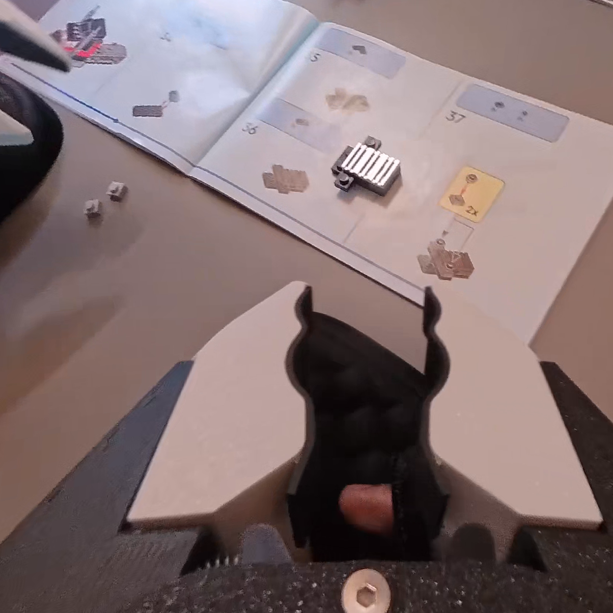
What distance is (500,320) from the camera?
0.533ft

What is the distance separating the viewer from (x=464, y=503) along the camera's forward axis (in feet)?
0.21

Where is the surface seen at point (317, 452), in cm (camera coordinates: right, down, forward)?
(0.6, 5.3, 14.8)

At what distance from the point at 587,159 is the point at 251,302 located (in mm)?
173

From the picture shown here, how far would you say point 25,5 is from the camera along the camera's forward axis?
344 mm

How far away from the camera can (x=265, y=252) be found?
210 millimetres

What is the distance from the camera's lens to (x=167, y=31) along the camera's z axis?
0.29m

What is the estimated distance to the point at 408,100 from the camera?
0.711ft

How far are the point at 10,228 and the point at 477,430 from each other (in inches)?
11.05

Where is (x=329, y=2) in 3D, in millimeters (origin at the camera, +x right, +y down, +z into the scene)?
(17, -190, 261)

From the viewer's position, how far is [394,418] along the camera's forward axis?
14.5 cm

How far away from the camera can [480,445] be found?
6.9cm

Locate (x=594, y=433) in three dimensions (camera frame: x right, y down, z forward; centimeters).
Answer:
(5.4, 2.4, 6.8)

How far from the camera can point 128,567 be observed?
60mm

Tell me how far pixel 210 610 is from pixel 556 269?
0.17 metres
